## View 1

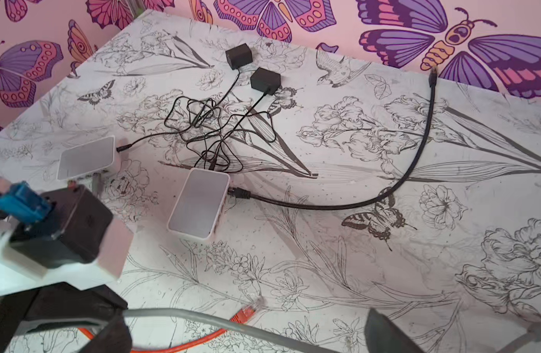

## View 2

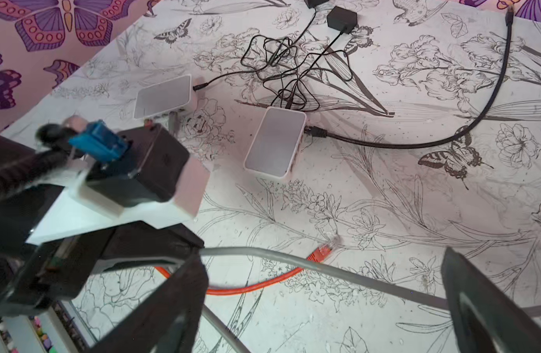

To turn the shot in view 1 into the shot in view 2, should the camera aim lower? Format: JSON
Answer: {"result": "yes"}
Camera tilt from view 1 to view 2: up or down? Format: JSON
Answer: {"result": "down"}
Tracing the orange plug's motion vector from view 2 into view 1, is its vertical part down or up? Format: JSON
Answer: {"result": "down"}
